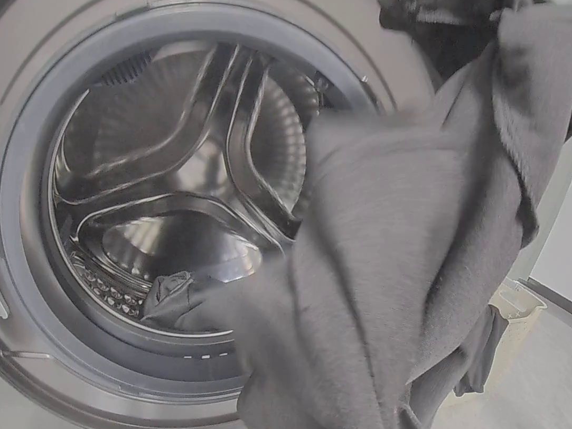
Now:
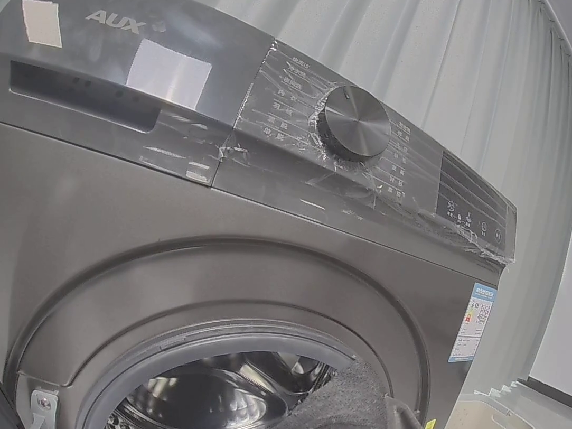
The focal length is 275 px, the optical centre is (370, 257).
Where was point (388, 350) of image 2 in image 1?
[408, 99]
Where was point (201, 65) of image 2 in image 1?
out of view
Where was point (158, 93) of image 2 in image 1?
out of view
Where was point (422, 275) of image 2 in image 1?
hidden
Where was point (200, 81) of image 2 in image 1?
out of view
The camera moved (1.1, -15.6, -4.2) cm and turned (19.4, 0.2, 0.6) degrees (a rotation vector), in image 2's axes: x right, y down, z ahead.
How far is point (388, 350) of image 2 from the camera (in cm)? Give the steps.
Same point in image 1: (408, 99)
Lens distortion: too large to triangulate
Estimated depth ≈ 28.6 cm
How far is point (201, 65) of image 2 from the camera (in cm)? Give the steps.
Same point in image 1: out of view, so can't triangulate
Estimated depth ≈ 13.4 cm
